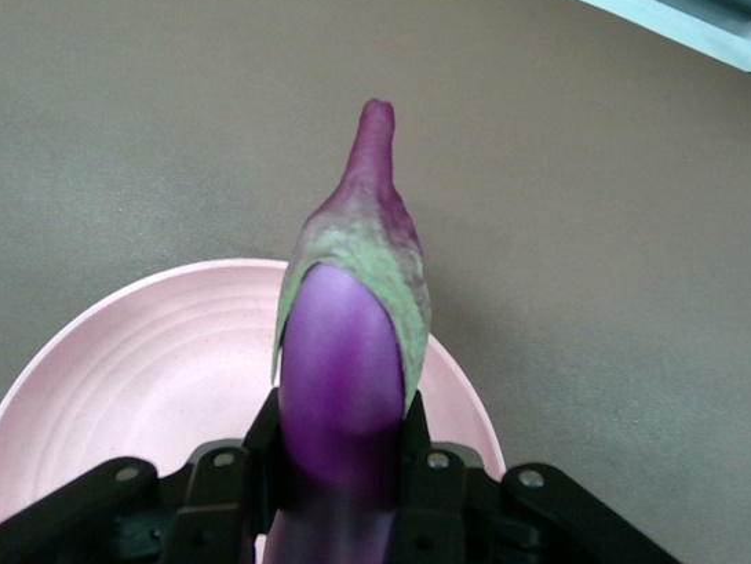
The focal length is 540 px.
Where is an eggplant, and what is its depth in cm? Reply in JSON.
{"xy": [353, 321], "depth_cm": 11.6}
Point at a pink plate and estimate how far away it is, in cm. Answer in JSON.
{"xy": [157, 374], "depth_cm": 21.5}
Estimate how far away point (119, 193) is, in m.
0.229
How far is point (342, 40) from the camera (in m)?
0.245
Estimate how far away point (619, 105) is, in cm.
25.0
